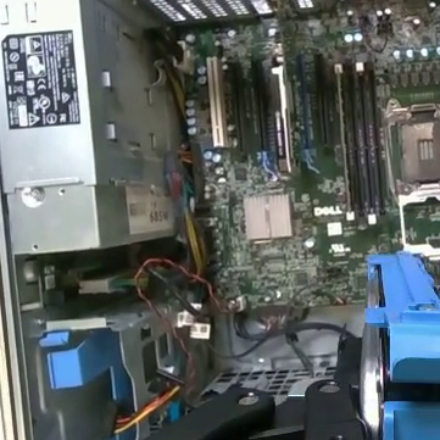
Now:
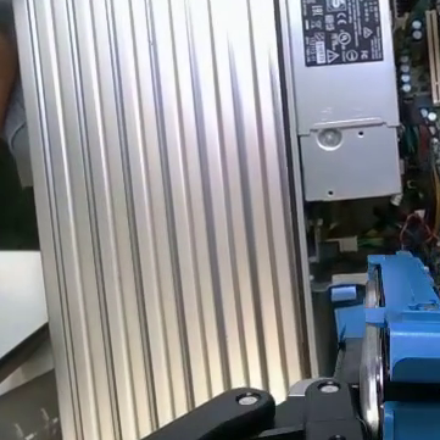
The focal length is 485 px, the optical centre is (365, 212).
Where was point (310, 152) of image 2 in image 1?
[15, 209]
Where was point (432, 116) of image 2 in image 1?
[216, 158]
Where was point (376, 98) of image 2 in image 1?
[73, 158]
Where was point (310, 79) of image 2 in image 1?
[13, 141]
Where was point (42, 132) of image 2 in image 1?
out of view
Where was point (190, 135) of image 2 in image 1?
hidden
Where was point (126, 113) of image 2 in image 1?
out of view
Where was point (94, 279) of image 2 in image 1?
out of view
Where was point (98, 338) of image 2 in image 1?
out of view
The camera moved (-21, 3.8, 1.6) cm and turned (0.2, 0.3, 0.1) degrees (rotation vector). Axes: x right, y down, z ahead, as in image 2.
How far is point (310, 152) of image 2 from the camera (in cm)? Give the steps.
Same point in image 1: (15, 209)
Lens distortion: too large to triangulate
Depth by eye ≈ 31.6 cm
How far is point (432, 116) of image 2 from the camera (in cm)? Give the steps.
Same point in image 1: (216, 158)
Lens distortion: small
With the camera's turn undone = (216, 158) rotated by (-0.2, -0.3, -0.1) degrees = (213, 160)
Disparity in x = 213 - 432 = -219 px
Pixels from centre = 213 - 365 = -152 px
Depth = (focal length · move right - pixels from centre · move ahead) / disparity = (485 · (-21) - (-152) · 1.6) / (-219) = (-10185 - (-243.2)) / (-219) = -9941.8 / (-219) = 45.4 cm
